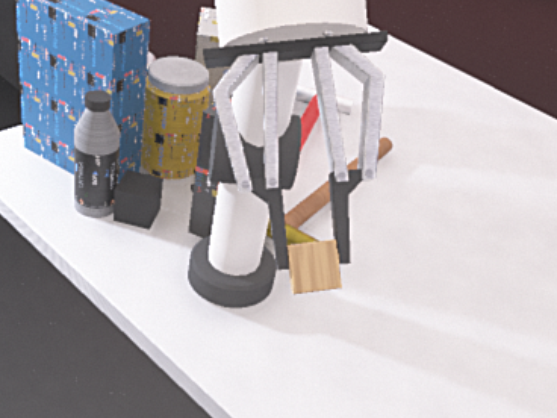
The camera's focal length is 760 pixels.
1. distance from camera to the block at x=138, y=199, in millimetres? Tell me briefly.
Looks like 935 mm.
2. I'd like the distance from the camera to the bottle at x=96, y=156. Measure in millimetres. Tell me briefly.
Depth: 906 mm.
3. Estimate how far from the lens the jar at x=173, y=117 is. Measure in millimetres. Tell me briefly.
992 mm.
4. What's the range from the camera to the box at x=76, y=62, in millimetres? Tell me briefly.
I'd estimate 926 mm.
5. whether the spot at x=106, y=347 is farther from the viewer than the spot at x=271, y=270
Yep
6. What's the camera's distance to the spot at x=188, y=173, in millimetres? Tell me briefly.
Its depth is about 1056 mm.
